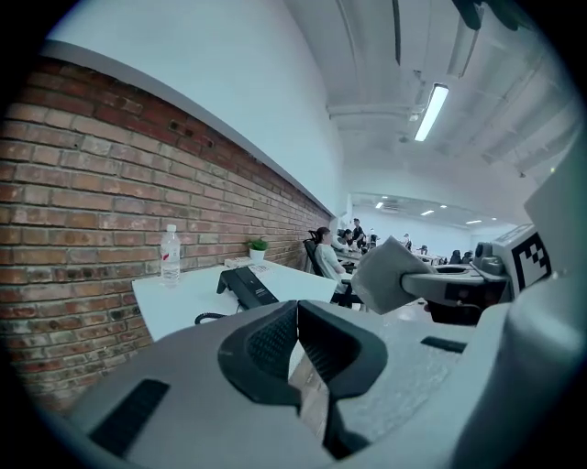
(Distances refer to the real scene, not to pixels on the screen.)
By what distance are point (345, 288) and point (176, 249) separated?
4.360ft

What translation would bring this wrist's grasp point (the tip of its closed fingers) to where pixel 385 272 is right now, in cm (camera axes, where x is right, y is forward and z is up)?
(12.0, 6.1, -0.1)

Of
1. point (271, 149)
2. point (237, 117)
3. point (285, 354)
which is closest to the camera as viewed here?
point (285, 354)

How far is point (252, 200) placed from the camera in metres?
0.91

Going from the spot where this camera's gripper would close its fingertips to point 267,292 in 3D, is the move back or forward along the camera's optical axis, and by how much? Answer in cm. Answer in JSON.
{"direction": "forward", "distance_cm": 34.9}

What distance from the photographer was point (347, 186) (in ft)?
10.29

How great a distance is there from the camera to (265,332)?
0.209ft

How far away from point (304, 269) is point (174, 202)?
1.92 metres

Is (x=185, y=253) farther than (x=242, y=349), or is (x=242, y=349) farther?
(x=185, y=253)

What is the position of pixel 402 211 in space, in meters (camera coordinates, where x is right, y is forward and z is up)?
(3.531, 3.865, 0.747)

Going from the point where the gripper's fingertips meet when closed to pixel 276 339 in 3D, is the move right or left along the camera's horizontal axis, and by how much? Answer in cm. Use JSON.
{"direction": "left", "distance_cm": 1.9}

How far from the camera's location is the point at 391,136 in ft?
6.57

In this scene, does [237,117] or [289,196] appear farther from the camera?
[289,196]

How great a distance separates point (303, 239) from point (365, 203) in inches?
135.73

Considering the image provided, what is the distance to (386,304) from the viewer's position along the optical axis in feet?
0.55

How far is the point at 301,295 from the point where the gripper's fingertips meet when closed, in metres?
0.51

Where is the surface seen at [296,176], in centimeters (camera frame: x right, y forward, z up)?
(1.7, 111.9, 48.7)

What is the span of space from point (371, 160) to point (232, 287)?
3.66 metres

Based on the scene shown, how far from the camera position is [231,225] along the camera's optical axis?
2.560 ft

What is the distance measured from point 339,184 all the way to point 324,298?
3014 mm

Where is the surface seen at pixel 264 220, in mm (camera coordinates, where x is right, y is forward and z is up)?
(-235, 1065, 106)

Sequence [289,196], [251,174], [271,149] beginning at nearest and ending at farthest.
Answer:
[271,149] → [251,174] → [289,196]

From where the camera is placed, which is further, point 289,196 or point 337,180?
point 337,180

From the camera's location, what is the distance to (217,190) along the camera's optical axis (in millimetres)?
656

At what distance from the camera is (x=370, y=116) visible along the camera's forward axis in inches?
60.62

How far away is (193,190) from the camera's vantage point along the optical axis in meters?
0.54

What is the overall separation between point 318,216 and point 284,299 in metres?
2.03
